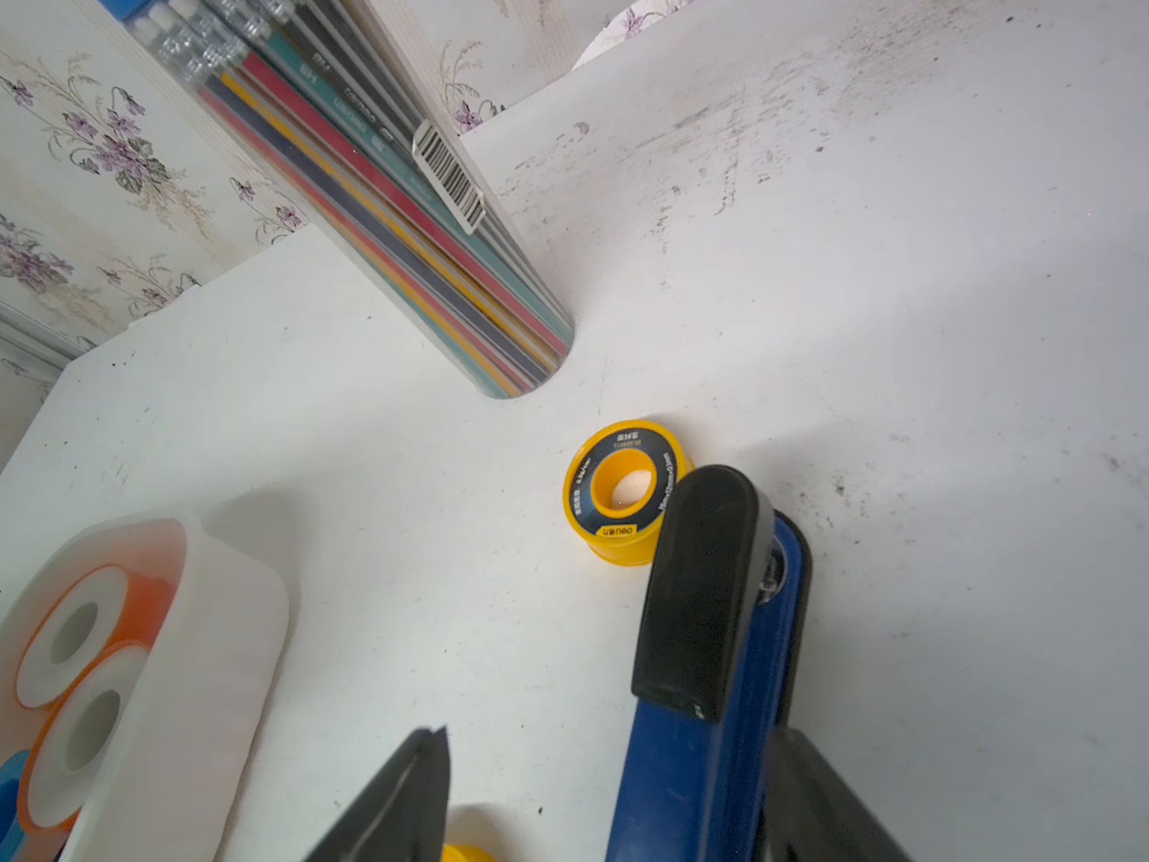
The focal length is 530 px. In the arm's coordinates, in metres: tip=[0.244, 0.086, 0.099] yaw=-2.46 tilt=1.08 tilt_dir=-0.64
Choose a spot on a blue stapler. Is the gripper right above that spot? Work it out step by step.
Blue stapler: pixel (701, 608)
Going straight down, the gripper lands at: (679, 774)
Gap right in the picture ≈ 0.011 m
Gap up in the picture ≈ 0.036 m
Picture right, in the arm's axes = (cos(yaw), sin(yaw)) = (cos(-2.46), sin(-2.46)) = (-0.777, -0.630)
Picture up, in the arm's axes = (-sin(yaw), cos(yaw)) = (0.630, -0.777)
Move = gap right × picture right + gap up × picture up = 0.011 × (-0.777, -0.630) + 0.036 × (0.630, -0.777) = (0.014, -0.035) m
Goal = tip + move = (0.244, 0.086) + (0.014, -0.035) = (0.258, 0.051) m
Distance to move = √(0.014² + (-0.035)²) = 0.038 m
Lined up (within 0.02 m)? 0.038 ≥ 0.02, so no
